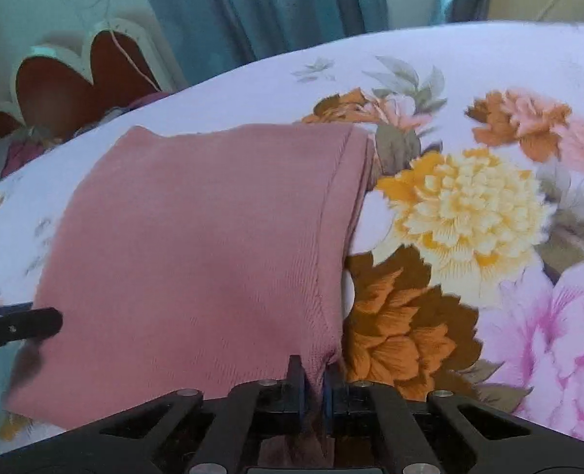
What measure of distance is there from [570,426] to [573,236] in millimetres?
111

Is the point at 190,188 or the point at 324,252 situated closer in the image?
the point at 324,252

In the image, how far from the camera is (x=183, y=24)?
117.7 cm

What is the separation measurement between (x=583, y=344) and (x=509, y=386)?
4.5 centimetres

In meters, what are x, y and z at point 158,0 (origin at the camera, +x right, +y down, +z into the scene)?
(-0.524, -0.927, 1.109)

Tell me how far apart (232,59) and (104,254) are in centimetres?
126.7

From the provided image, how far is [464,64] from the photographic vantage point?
0.334 meters

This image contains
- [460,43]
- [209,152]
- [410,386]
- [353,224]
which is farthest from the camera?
[460,43]

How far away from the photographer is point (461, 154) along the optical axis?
0.240m

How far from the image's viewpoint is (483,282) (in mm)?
168

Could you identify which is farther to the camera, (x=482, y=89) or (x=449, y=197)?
(x=482, y=89)

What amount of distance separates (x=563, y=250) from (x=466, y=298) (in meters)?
0.068

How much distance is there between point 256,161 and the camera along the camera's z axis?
249mm

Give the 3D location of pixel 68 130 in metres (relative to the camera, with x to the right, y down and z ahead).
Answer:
(-1.213, -0.610, 1.632)

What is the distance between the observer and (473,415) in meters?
0.071

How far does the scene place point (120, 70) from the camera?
138.1cm

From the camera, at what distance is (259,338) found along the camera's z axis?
15.7cm

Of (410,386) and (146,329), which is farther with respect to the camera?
(146,329)

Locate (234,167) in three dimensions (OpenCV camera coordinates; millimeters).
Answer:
(-41, -49, 249)

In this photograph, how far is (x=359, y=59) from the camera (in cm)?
40.2

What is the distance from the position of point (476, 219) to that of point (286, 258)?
0.117m

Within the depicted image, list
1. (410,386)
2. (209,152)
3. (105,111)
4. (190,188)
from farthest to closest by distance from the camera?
(105,111)
(209,152)
(190,188)
(410,386)

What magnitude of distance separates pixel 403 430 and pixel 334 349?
0.275ft
